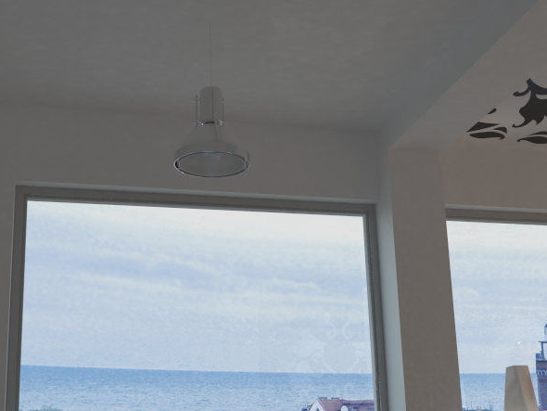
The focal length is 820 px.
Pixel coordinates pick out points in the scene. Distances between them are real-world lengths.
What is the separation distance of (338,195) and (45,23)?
2.24 metres

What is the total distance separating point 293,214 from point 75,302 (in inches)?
61.4

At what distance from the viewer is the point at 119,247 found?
5.35 m

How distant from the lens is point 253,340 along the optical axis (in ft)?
17.6

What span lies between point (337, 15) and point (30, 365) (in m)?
2.72

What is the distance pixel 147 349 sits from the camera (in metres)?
5.19

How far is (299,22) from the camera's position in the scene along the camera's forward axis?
4.45 m

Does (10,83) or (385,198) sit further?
(385,198)

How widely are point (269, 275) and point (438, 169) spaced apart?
4.61ft

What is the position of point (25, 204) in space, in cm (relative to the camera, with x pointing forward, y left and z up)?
(528, 154, 0)

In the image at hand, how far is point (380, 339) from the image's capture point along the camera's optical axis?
5558mm

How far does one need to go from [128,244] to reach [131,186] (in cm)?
37

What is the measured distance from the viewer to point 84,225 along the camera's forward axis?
17.5 ft

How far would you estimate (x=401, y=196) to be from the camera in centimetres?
559

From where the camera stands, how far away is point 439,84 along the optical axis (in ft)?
16.1

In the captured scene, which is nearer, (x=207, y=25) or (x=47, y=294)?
(x=207, y=25)

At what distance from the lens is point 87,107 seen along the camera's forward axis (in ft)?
17.7

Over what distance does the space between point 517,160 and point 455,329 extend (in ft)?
4.61

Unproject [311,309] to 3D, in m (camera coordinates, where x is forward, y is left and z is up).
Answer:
(5.53, -0.26, -0.70)

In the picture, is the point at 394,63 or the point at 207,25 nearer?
the point at 207,25

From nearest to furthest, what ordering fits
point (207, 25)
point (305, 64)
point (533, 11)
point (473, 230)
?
1. point (533, 11)
2. point (207, 25)
3. point (305, 64)
4. point (473, 230)

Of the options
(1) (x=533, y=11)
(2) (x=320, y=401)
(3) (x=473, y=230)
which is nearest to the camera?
(1) (x=533, y=11)

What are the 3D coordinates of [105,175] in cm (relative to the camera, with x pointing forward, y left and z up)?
(534, 106, 18)
